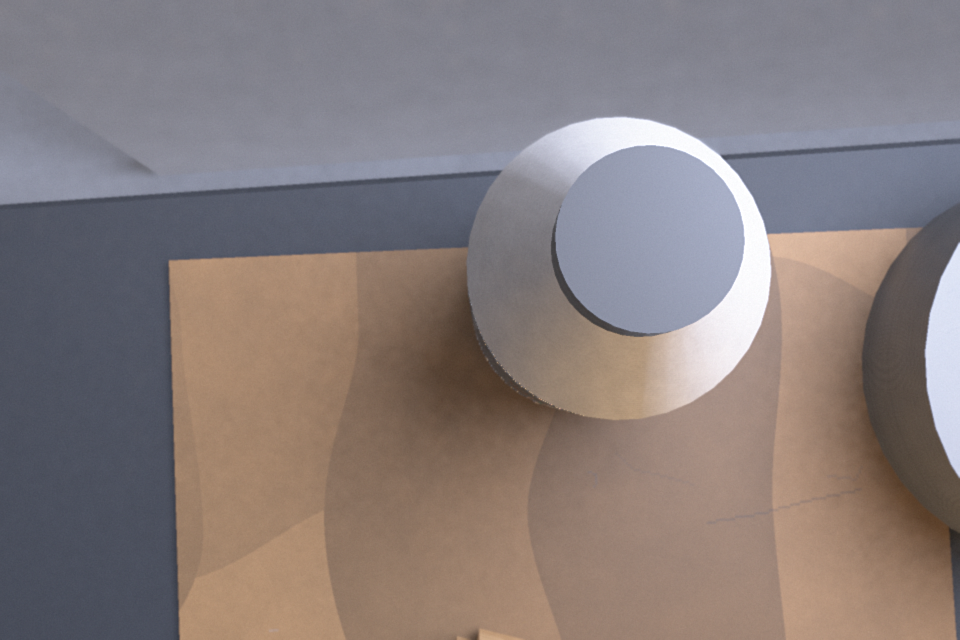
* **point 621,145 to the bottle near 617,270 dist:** 39 mm.
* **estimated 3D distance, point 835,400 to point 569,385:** 136 mm.
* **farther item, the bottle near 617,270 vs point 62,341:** Point 62,341.
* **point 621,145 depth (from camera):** 219 mm.
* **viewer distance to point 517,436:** 331 mm.
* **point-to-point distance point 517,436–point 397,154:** 922 mm.
